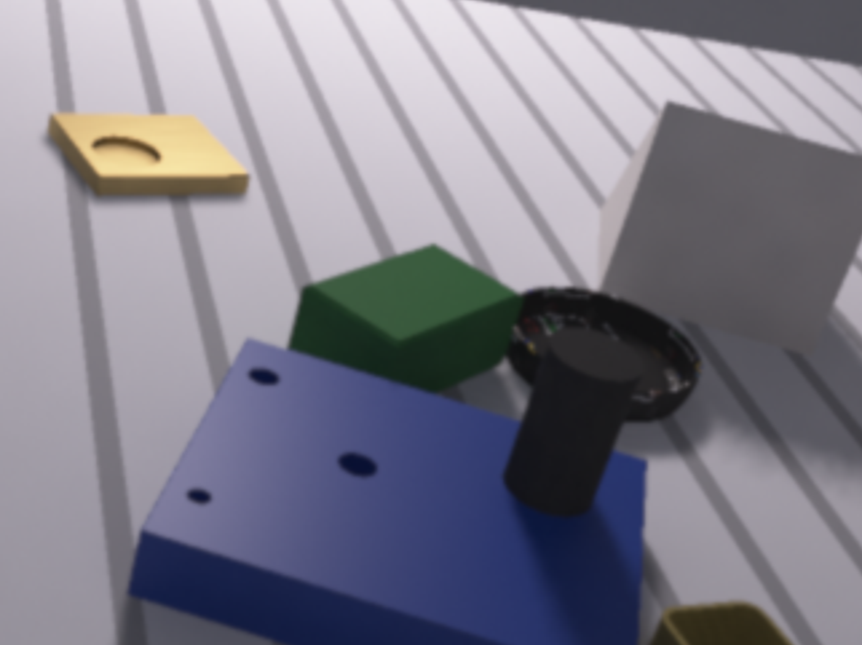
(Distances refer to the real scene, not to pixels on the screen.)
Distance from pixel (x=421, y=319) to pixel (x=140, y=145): 172 mm
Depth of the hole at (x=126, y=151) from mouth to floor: 4 mm
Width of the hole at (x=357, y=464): 11 mm
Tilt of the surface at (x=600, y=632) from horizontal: 0°
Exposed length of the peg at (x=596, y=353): 45 mm
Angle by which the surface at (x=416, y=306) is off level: 0°
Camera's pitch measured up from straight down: 63°
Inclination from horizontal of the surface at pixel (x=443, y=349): 90°
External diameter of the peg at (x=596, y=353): 26 mm
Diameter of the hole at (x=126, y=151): 27 mm
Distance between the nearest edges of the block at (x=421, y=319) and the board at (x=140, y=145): 94 mm
